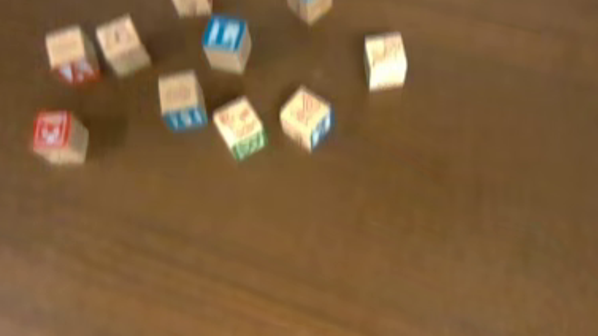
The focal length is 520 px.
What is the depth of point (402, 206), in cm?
41.0
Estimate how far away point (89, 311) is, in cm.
39.0
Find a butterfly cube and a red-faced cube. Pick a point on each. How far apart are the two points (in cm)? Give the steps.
Butterfly cube: at (308, 121), depth ~ 40.0 cm
Red-faced cube: at (61, 132), depth ~ 40.1 cm
Offset across the image ~ 19.4 cm
Depth offset = 40.1 - 40.0 = 0.1 cm
Straight-line distance = sqrt(offset across the image**2 + depth offset**2) = sqrt(19.4**2 + 0.1**2) = 19.4 cm
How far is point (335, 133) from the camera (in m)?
0.430
